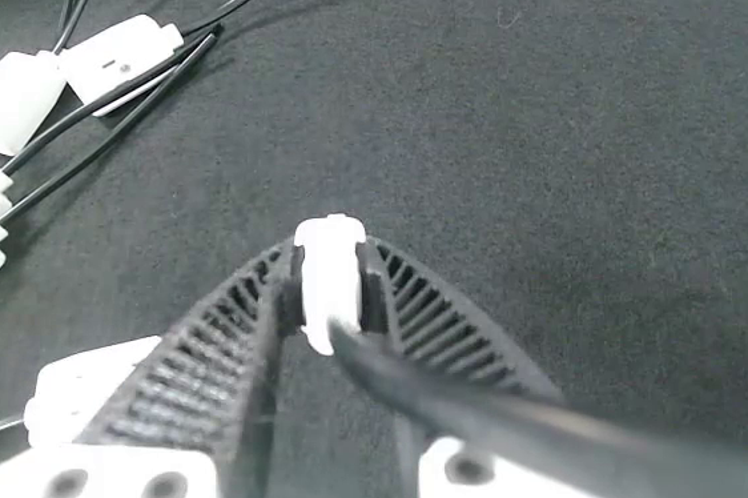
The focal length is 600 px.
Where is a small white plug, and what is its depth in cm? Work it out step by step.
Pixel: (328, 300)
Edges: (301, 287), (361, 281)
Size in the image = sqrt((361 - 301)**2 + (287 - 281)**2) = 60 px
Actual size ~ 1.2 cm
Depth = focal length * actual size / size in the image = 600 * 1.2 / 60 = 12.0 cm
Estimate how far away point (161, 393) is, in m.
0.092
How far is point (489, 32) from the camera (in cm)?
27.6
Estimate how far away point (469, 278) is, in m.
0.215
